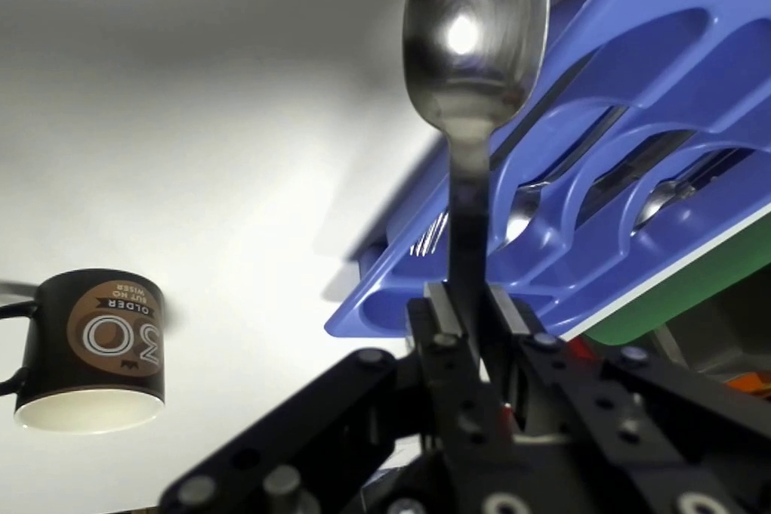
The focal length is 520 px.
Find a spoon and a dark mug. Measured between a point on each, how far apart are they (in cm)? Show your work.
Spoon: pixel (479, 78), depth: about 14.9 cm
Dark mug: pixel (87, 382), depth: about 31.6 cm
Offset in the image plane: about 24.0 cm
Depth offset = 31.6 - 14.9 = 16.7 cm
Total distance = sqrt(offset in the image plane^2 + depth offset^2) = sqrt(24.0^2 + 16.7^2) = 29.2 cm
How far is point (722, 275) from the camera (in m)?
0.586
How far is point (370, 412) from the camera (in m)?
0.112
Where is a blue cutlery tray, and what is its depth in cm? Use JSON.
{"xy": [724, 60], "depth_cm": 28.1}
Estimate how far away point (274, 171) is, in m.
0.317
